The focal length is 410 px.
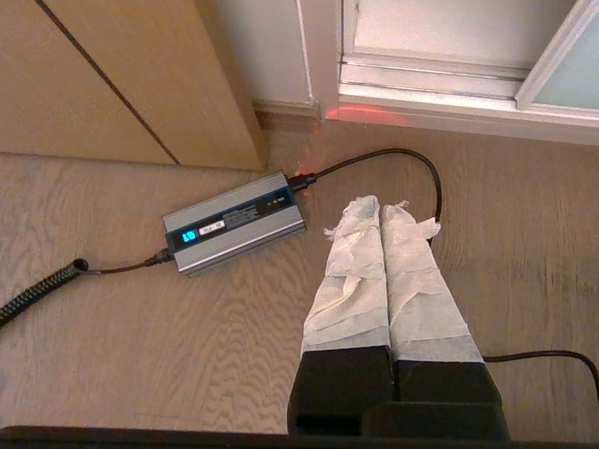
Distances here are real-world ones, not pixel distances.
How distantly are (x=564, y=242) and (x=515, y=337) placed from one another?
0.204 meters

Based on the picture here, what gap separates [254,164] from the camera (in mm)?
769

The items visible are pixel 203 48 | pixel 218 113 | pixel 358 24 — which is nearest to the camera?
pixel 203 48

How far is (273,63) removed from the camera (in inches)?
26.79

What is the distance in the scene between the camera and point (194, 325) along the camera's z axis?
730mm

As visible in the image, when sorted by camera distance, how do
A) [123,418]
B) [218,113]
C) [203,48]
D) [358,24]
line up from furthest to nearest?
1. [358,24]
2. [123,418]
3. [218,113]
4. [203,48]

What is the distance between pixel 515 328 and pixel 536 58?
0.508m

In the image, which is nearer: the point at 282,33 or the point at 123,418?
the point at 282,33

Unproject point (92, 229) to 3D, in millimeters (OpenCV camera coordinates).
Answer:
(-386, 9, 798)

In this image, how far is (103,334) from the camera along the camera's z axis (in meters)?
0.741

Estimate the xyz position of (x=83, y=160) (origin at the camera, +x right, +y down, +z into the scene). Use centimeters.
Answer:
(-41.9, -12.5, 83.7)

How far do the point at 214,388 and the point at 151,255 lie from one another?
264 mm

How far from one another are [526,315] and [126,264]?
28.43 inches

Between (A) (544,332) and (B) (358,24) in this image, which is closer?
(A) (544,332)

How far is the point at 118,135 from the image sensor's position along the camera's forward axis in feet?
2.316

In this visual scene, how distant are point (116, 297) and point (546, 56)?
0.824m

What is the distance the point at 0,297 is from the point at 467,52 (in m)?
0.970

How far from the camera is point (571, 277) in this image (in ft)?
2.260

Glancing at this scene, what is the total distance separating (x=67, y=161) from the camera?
839mm

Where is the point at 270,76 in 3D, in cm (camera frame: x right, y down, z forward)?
(-4.9, -25.6, 71.4)

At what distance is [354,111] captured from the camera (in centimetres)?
79.9

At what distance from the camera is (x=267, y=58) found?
66.8 centimetres

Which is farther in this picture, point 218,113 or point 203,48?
point 218,113
